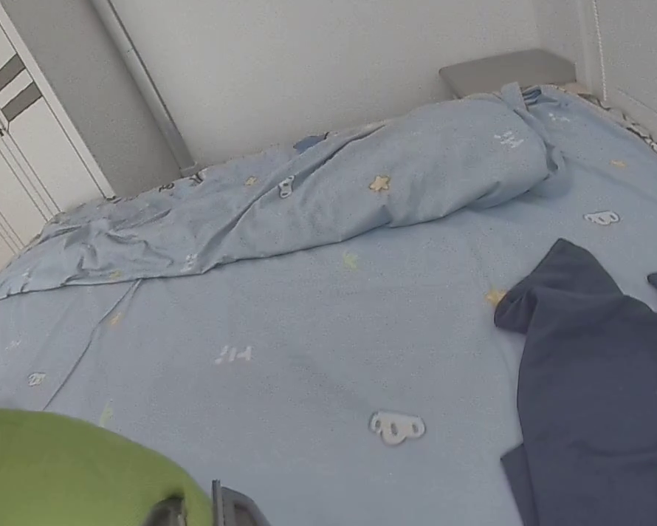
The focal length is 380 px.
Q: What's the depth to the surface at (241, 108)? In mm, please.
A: 1567 millimeters.
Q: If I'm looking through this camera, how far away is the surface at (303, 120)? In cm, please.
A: 158.1 centimeters.
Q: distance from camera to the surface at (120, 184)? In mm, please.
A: 1299 millimeters.
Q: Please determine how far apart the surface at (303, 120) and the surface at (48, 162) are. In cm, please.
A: 105.0 centimeters.
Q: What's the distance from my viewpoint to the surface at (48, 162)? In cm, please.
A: 118.9 centimeters.
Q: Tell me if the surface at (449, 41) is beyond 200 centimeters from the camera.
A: No.
